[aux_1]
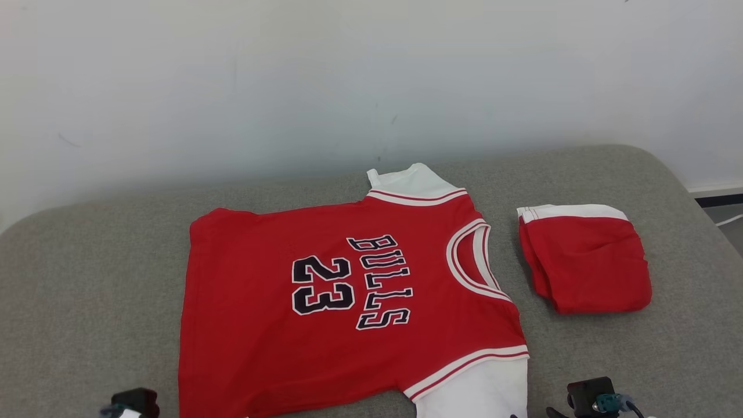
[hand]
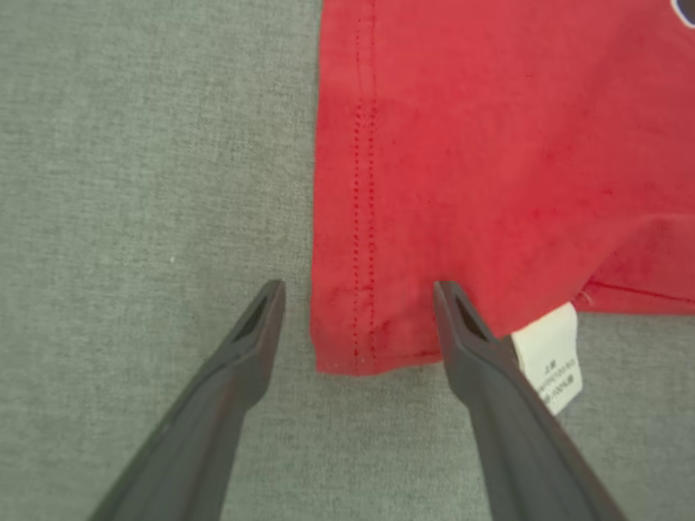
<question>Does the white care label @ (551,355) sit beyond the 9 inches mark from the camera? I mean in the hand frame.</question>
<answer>No</answer>
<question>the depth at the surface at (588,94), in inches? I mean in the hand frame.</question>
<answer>5.0 inches</answer>
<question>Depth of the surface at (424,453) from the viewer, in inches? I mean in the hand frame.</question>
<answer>4.2 inches</answer>
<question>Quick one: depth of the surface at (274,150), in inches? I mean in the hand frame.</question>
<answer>4.4 inches</answer>
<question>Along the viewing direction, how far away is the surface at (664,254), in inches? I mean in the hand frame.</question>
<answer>4.6 inches</answer>
